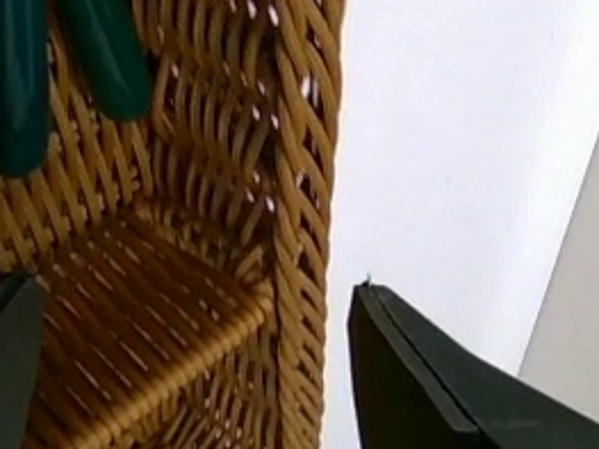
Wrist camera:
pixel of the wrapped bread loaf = No wrapped bread loaf in view
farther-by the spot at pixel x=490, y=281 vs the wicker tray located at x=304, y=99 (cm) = 36.4
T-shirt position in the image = Not in frame
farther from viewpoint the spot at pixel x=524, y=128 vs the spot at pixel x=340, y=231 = spot at pixel x=524, y=128
